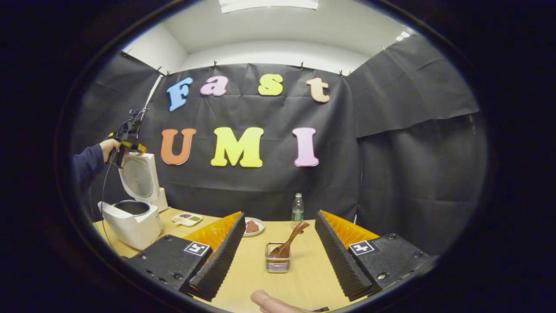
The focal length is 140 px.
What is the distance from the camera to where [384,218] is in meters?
0.60

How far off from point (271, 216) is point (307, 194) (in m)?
0.30

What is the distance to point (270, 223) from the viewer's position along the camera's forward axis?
73.1cm

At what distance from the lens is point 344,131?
96.2 centimetres

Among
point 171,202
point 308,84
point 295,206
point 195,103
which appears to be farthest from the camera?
point 308,84

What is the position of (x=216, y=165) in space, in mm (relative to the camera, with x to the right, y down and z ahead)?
(-422, 50, 891)

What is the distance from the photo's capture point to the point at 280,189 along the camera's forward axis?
0.89 m

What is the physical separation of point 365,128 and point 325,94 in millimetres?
477

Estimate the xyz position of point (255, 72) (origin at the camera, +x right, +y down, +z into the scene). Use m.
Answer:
(-0.202, -0.870, 0.987)

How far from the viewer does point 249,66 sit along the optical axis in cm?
97.1

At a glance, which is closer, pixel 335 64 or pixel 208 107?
pixel 208 107

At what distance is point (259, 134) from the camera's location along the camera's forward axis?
3.109 ft

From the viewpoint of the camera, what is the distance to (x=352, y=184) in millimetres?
909

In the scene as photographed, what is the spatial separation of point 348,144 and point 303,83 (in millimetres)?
702

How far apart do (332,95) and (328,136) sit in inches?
17.73

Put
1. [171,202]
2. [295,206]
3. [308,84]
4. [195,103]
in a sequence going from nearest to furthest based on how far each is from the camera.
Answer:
1. [295,206]
2. [171,202]
3. [195,103]
4. [308,84]

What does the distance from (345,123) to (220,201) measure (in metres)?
1.14

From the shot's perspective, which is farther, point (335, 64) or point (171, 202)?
point (335, 64)

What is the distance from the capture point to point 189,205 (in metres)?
0.81

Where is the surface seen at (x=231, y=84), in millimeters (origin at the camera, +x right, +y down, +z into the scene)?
(-386, -713, 948)

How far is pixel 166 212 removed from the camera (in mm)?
629

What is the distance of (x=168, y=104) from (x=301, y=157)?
1.17 m

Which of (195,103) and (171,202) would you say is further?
(195,103)
